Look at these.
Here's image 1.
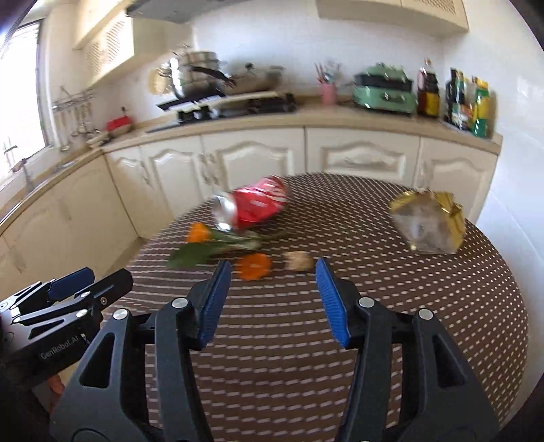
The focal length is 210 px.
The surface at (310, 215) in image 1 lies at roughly 31.2 centimeters from the camera.
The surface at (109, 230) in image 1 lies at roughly 106.4 centimeters from the camera.
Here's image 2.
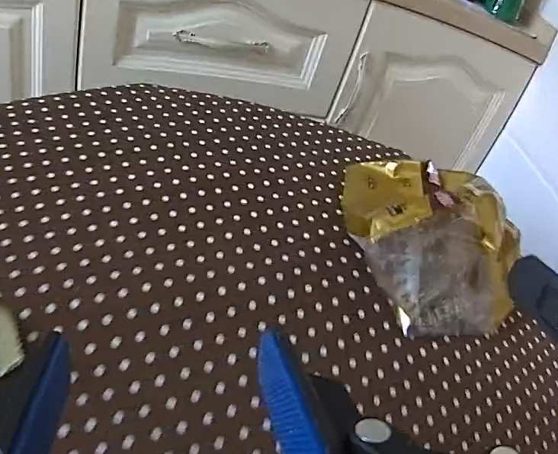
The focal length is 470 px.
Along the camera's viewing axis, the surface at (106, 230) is 23.5 centimeters out.
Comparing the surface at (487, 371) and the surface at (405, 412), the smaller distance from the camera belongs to the surface at (405, 412).
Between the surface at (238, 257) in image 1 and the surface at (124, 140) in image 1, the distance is 107.6 centimeters.
